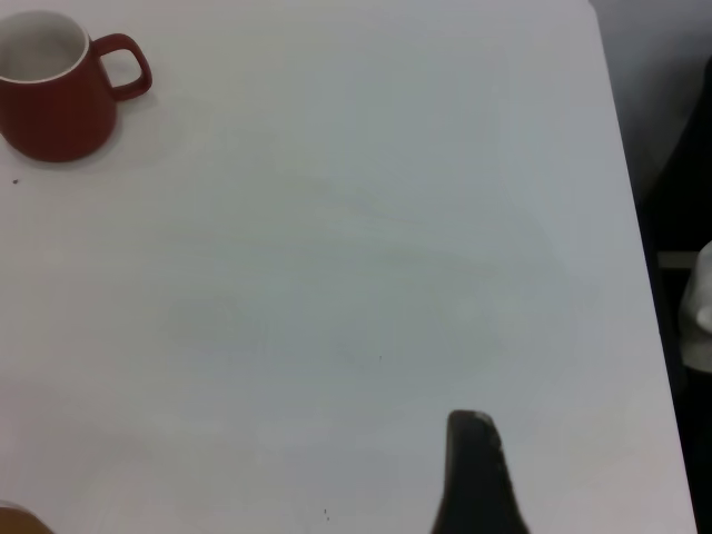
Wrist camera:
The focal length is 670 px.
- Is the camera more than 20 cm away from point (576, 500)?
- yep
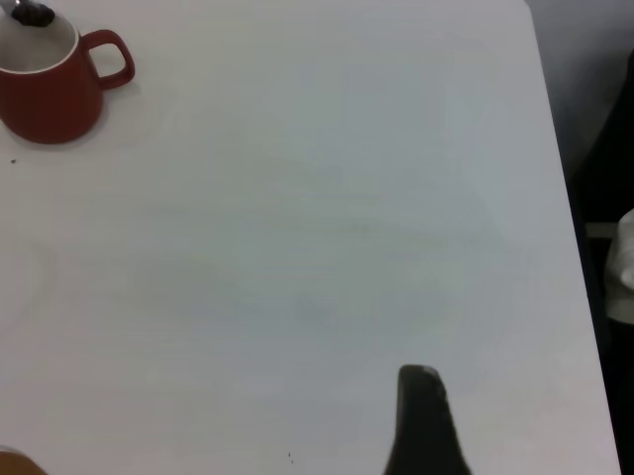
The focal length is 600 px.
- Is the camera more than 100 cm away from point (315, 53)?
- nope
